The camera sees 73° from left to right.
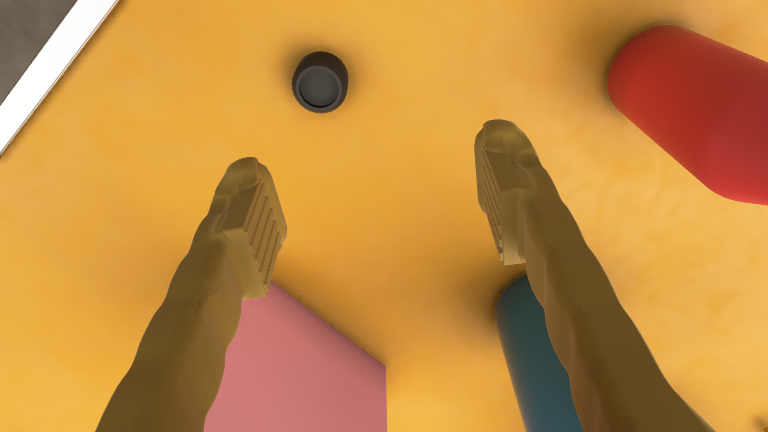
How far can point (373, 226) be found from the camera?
391mm

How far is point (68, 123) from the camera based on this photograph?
34.5cm

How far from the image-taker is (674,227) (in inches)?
15.58

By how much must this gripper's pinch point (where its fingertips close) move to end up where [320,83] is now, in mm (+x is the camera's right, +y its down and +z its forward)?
(-36, -70, 139)

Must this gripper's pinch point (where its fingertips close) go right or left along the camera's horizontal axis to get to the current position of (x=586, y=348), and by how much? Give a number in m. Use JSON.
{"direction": "right", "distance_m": 0.038}

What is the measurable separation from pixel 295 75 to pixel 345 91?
31 millimetres

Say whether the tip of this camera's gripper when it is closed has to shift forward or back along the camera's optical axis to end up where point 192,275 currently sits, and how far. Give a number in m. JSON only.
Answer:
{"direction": "back", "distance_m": 0.049}

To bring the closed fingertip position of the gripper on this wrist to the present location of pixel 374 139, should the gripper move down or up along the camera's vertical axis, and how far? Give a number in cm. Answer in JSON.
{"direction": "up", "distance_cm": 4.2}

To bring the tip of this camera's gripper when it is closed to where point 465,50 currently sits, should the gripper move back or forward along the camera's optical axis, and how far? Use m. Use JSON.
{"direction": "forward", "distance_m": 0.148}

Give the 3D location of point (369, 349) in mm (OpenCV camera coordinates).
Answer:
(-13, 118, 458)

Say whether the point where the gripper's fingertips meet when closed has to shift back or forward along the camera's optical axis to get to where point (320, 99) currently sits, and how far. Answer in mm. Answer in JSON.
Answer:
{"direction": "forward", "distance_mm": 144}

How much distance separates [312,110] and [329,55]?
0.115ft

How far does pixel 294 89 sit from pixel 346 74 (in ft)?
0.11

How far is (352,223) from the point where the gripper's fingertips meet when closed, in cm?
21.5

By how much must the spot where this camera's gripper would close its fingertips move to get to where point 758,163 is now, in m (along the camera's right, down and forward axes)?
(0.157, -0.011, 0.038)

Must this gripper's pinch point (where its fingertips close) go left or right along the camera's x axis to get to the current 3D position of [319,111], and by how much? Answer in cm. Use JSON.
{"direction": "left", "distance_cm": 3.7}

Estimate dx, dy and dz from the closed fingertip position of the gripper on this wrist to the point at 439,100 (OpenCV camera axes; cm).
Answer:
(3.9, -6.6, 16.4)

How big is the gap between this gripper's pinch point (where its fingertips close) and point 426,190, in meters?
0.20

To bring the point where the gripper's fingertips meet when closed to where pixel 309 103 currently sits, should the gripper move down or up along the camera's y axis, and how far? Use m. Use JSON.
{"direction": "up", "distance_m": 0.059}

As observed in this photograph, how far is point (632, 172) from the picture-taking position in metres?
0.37
